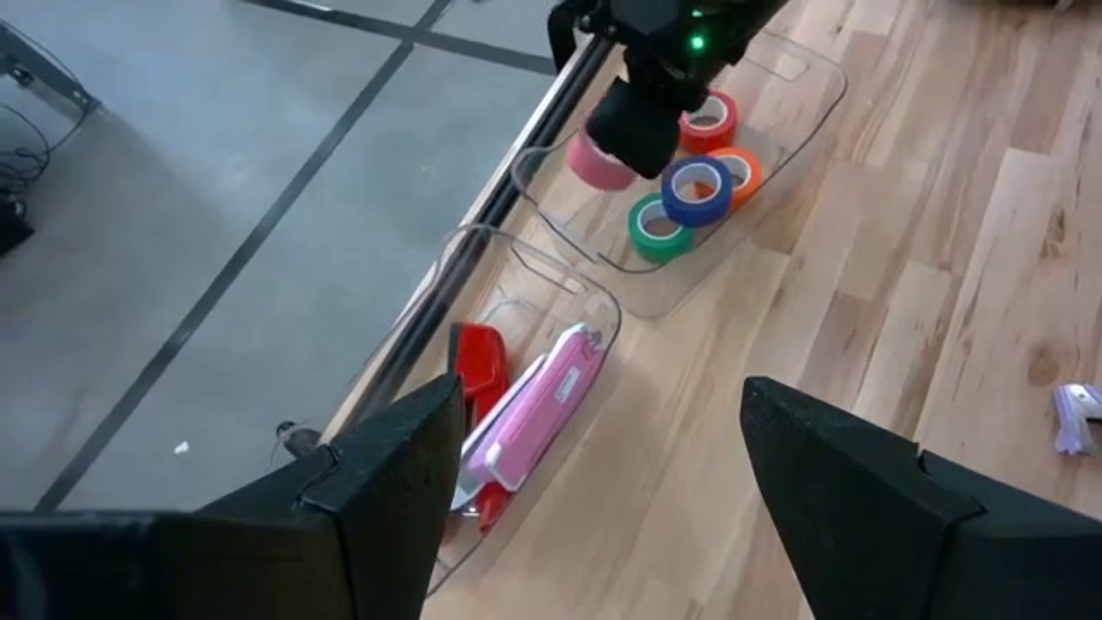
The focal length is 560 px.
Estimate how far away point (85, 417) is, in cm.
171.8
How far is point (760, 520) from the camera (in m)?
0.412
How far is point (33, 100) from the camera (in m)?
2.467
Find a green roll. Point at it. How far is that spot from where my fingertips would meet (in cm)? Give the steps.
Where the fingertips would meet: at (606, 412), depth: about 11.0 cm
Green roll: at (660, 235), depth: about 51.4 cm
Ahead = object depth - fingertip depth = 51.4 - 11.0 = 40.4 cm
Right of the fingertips: about 8.7 cm
Down from the fingertips: about -9.2 cm
Total distance = sqrt(ahead^2 + right^2 + down^2) = sqrt(40.4^2 + 8.7^2 + (-9.2)^2) = 42.3 cm
